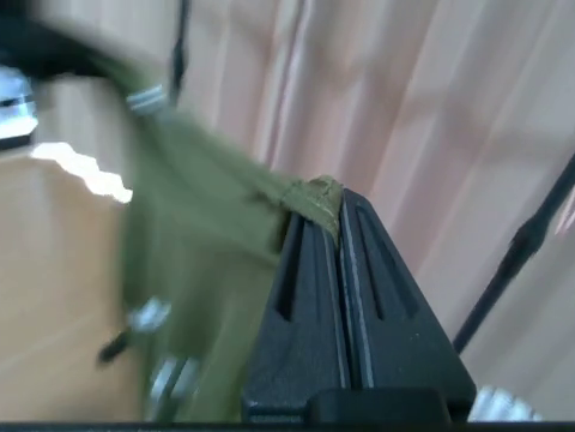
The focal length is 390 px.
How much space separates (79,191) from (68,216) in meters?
0.133

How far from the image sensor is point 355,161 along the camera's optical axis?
0.899 metres

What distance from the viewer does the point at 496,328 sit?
3.085ft

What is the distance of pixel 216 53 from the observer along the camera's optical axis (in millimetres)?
918

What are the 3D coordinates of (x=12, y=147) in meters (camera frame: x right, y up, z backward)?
(-1.253, 0.314, -1.797)

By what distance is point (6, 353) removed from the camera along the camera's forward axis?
106.8 centimetres

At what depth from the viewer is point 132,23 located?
1.028 metres

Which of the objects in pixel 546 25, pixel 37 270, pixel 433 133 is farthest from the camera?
pixel 37 270

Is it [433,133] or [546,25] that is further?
[433,133]

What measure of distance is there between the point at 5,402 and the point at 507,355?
126.6cm

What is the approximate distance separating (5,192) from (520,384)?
1904 millimetres

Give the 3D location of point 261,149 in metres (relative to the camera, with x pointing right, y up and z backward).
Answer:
(-0.068, 0.176, -1.035)

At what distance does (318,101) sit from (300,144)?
0.118 meters

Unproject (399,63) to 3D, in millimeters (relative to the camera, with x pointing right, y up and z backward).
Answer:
(224, 305, -764)

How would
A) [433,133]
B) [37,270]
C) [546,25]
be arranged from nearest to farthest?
[546,25] < [433,133] < [37,270]

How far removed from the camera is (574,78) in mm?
638

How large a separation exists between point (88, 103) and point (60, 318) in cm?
70.9

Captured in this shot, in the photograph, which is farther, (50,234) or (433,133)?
(50,234)

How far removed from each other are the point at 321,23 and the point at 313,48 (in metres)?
0.053

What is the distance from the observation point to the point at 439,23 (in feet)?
2.319

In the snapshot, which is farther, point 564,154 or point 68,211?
point 68,211

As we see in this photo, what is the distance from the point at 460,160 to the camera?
798 mm

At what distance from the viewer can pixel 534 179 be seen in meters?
0.747
